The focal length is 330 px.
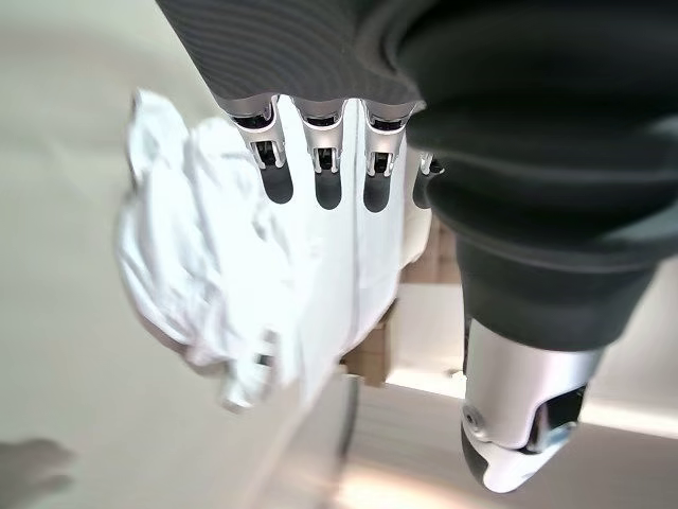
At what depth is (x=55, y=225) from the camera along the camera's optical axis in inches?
9.97

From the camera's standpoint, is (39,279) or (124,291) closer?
(39,279)

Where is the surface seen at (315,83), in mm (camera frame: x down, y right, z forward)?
(-45, -9, 79)

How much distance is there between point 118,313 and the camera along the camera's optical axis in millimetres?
304

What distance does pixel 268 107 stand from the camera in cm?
10.8

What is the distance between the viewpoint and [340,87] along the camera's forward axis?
8.0 centimetres

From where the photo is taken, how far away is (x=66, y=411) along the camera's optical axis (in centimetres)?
27.6

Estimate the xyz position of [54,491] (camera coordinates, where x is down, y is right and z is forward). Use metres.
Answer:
(0.189, -0.255, 0.275)

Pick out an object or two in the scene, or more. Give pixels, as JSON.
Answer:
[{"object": "white garment", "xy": [201, 277]}]

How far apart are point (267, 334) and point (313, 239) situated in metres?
0.230

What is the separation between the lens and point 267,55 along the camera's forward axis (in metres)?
0.072

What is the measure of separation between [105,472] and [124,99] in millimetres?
345

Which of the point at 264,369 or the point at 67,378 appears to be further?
the point at 264,369

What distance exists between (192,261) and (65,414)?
166 mm

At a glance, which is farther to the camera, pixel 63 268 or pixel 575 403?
pixel 63 268

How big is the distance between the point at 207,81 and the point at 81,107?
0.846 ft

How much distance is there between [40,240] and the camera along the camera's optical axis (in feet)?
0.807

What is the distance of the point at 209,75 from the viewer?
81 mm
